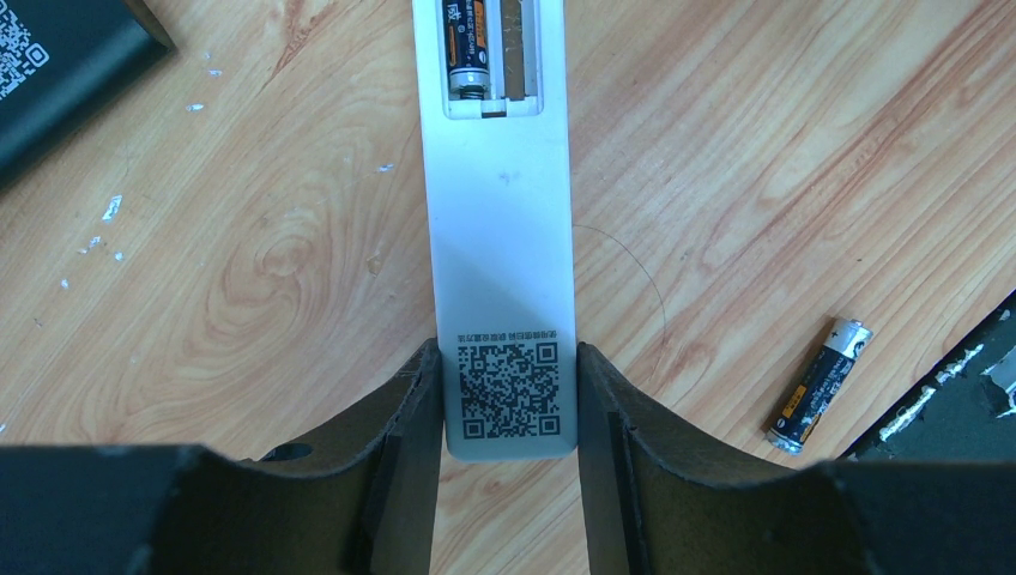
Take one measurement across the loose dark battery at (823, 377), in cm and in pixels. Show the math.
True size ≈ 4.2 cm
Edges: (780, 448), (858, 321)
Size in pixels = √((858 - 780)² + (448 - 321)²) = 149 px
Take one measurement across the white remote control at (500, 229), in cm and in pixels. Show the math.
True size ≈ 3.5 cm
Edges: (430, 232), (572, 226)
Size in pixels = √((572 - 430)² + (232 - 226)²) = 142 px
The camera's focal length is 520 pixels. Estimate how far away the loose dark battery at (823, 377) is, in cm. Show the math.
Distance from the camera = focal length · true size / size in pixels = 520 · 4.2 / 149 = 14.7 cm
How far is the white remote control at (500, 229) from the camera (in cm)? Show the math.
Distance from the camera = focal length · true size / size in pixels = 520 · 3.5 / 142 = 12.8 cm
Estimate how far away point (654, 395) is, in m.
0.156
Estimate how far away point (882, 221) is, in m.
0.148
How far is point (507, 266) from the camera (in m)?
0.128
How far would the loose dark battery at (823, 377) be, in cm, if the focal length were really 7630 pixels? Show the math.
Distance from the camera = focal length · true size / size in pixels = 7630 · 4.2 / 149 = 215.1 cm
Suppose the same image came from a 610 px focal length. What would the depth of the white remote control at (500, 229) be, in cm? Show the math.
Distance from the camera = focal length · true size / size in pixels = 610 · 3.5 / 142 = 15.0 cm
